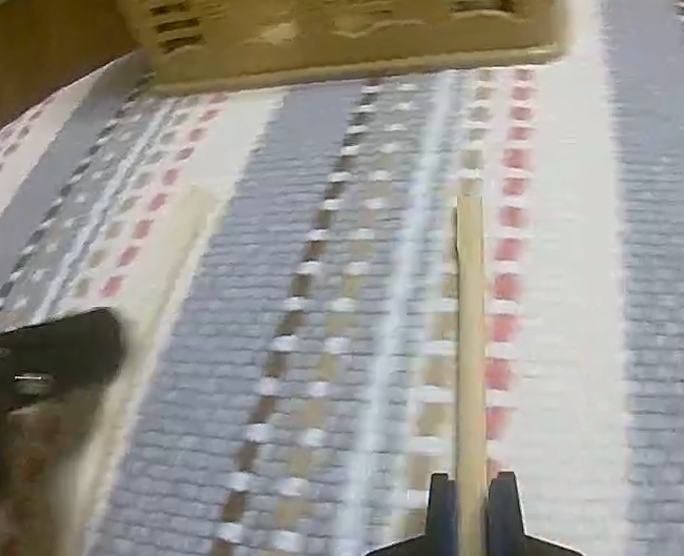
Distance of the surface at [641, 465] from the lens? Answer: 122 mm
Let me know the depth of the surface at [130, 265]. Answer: 211 mm
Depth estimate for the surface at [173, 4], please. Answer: 249 mm
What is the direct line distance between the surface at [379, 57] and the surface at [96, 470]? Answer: 179 mm
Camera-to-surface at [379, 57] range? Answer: 245 mm
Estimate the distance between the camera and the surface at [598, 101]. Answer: 206 mm
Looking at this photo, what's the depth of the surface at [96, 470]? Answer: 160 mm
